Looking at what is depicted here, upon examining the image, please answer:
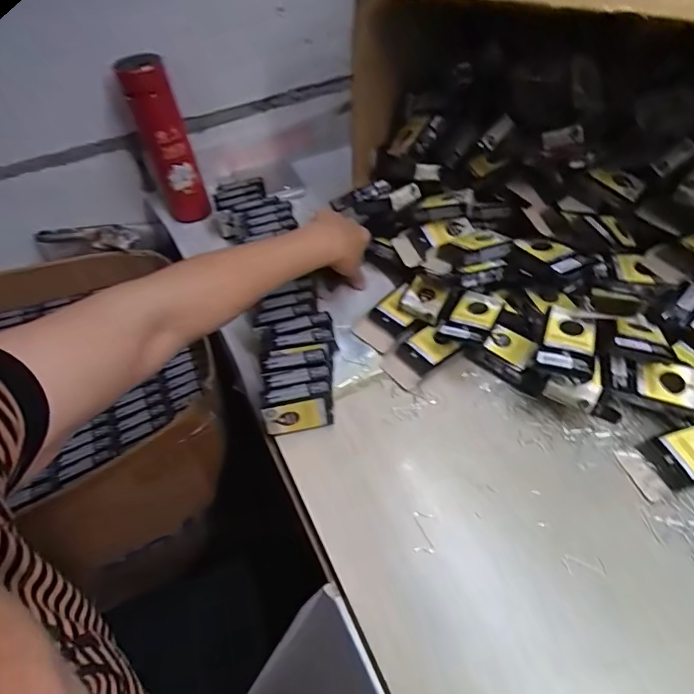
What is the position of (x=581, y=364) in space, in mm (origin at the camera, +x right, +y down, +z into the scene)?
(228, 17, 440)

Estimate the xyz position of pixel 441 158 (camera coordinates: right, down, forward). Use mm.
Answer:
(130, -258, 620)

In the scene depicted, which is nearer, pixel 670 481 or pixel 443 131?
pixel 670 481

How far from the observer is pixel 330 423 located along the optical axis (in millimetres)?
488

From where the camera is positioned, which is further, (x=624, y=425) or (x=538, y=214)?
(x=538, y=214)

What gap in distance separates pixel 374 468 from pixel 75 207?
0.663 metres

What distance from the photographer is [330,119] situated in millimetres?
818

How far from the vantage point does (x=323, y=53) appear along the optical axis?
0.751m

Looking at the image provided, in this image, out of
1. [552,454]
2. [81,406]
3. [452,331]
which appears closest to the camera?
[81,406]

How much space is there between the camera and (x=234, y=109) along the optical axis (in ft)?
2.391

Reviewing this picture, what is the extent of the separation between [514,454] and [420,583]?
15.9cm

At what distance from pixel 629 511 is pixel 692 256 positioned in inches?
12.03

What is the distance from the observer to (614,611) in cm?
36.9

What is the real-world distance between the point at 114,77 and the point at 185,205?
0.197 m

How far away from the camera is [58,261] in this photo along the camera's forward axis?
0.727 meters

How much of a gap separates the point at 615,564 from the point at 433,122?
546 mm

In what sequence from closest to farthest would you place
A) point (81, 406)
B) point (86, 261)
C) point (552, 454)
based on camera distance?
point (81, 406)
point (552, 454)
point (86, 261)

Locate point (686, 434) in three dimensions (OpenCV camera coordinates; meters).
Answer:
(0.332, 0.085, 0.442)

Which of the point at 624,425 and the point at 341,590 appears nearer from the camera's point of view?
the point at 341,590

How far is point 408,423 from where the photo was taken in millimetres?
488

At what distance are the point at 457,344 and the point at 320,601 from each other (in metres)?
0.299

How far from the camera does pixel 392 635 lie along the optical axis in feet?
1.215

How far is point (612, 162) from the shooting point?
547 mm
